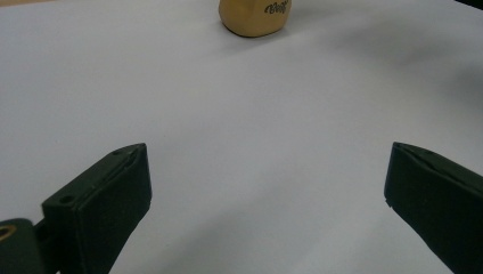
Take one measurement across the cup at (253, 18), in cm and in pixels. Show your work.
Physical span ≈ 7.7 cm
Edges: (220, 18), (286, 18)
Apparent span = 286 - 220 = 66 px
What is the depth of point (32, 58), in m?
0.22
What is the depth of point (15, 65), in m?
0.21
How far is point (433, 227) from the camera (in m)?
0.07
